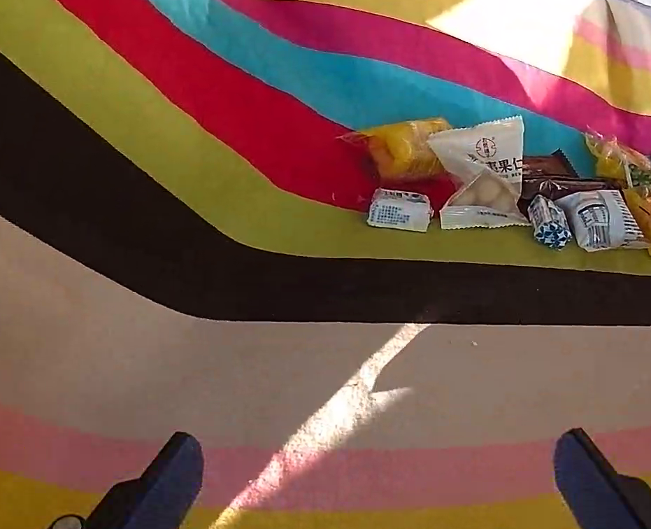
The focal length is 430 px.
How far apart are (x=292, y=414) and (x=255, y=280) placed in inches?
2.86

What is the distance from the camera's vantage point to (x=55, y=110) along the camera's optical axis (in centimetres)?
12.7

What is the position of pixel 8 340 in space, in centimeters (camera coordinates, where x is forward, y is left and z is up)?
(11.5, 10.9, -2.1)

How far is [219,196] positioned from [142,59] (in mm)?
78

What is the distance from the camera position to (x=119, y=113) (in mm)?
153

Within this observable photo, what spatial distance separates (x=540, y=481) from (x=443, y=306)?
0.303 feet

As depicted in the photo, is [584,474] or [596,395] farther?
[596,395]

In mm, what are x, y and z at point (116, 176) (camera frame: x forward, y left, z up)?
(154, 83, 36)

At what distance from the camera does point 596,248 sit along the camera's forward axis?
0.226 metres

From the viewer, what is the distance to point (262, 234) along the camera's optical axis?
218 millimetres

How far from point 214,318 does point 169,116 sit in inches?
3.64

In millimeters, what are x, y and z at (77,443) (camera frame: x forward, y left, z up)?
(131, 95, -62)

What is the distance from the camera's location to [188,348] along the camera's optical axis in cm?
17.0

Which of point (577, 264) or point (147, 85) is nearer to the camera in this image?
point (147, 85)

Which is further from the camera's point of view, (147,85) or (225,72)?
(225,72)

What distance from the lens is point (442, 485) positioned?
126 mm

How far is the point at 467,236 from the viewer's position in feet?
0.778

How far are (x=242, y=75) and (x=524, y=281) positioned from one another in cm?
19.8

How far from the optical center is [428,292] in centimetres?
20.0

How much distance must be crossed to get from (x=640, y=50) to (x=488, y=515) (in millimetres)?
420

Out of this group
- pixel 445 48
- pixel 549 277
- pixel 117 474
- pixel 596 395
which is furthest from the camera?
pixel 445 48

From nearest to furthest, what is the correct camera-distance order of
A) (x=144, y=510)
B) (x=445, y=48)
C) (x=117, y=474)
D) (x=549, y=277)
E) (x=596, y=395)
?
1. (x=144, y=510)
2. (x=117, y=474)
3. (x=596, y=395)
4. (x=549, y=277)
5. (x=445, y=48)

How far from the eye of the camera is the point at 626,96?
313mm
